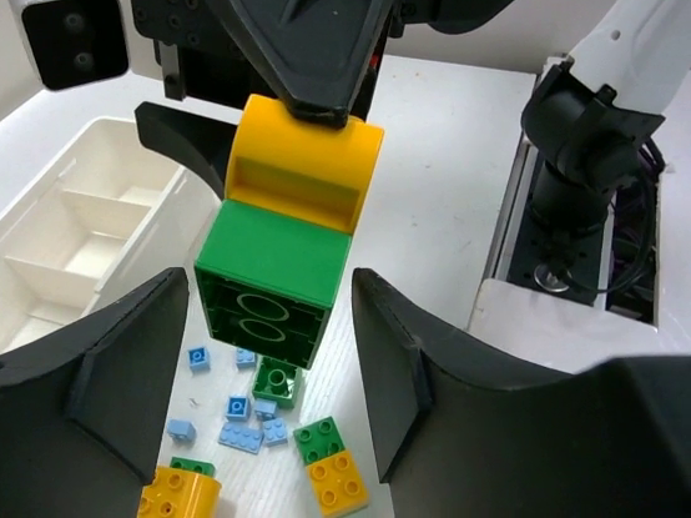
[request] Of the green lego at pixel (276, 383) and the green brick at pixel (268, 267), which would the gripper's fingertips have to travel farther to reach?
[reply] green lego
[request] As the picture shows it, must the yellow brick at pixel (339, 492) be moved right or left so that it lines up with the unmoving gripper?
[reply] left
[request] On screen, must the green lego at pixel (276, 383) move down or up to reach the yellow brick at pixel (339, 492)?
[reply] down
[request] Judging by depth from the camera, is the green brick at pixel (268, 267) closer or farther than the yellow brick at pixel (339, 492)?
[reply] closer
